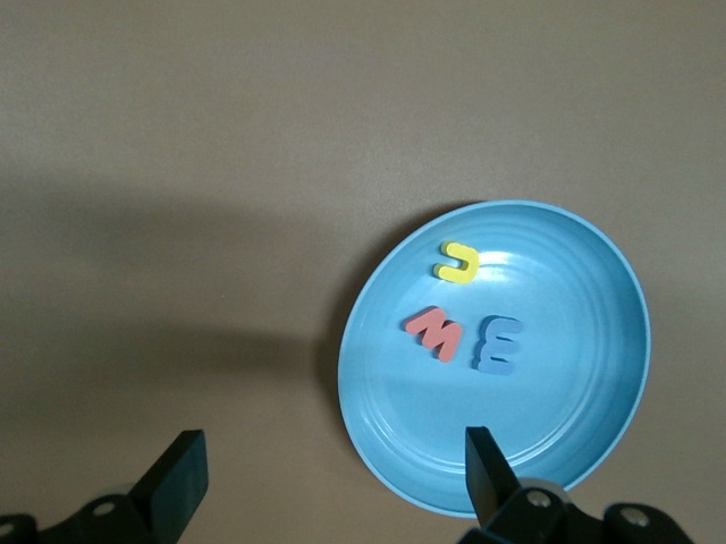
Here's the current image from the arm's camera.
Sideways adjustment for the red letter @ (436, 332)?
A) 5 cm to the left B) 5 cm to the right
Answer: B) 5 cm to the right
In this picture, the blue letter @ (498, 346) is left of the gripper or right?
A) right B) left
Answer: A) right
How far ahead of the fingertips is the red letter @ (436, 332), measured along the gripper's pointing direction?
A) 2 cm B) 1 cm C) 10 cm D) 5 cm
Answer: C) 10 cm
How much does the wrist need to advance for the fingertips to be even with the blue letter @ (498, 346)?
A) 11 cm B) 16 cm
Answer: A) 11 cm
